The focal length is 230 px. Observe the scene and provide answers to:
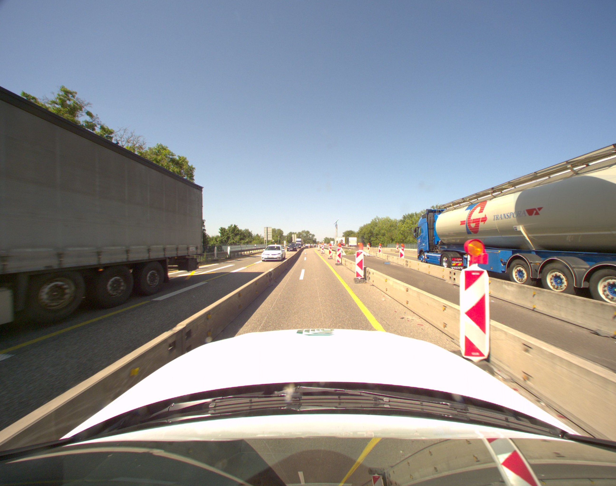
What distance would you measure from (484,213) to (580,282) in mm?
4305

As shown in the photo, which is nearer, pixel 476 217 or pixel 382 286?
pixel 382 286

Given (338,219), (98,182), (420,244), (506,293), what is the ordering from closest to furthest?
(98,182) → (506,293) → (420,244) → (338,219)

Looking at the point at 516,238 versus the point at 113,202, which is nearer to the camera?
the point at 113,202

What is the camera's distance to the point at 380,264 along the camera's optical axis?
52.6ft

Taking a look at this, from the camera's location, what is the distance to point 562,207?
20.3 feet

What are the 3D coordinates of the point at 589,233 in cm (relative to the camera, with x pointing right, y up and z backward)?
(695, 20, -577)

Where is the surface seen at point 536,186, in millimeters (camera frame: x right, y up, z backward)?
(7127, 1720, -7333)

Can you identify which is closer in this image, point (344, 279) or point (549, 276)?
point (549, 276)

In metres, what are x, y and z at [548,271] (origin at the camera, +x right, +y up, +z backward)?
(6.85, -0.86, -6.67)

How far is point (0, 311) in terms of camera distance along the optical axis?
3.59 m

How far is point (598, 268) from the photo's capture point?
540cm

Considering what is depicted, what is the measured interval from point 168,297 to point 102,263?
186 centimetres

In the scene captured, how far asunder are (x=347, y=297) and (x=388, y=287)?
4.23 feet

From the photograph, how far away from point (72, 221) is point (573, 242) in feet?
40.1

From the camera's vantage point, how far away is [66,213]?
4.50 m

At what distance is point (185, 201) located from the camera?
347 inches

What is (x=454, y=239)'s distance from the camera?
12.8 m

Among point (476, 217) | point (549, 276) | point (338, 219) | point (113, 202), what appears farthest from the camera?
point (338, 219)

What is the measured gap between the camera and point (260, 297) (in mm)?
6563

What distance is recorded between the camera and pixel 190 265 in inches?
392

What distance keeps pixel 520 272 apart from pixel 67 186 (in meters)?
12.4

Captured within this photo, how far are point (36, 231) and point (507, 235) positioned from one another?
42.4 feet
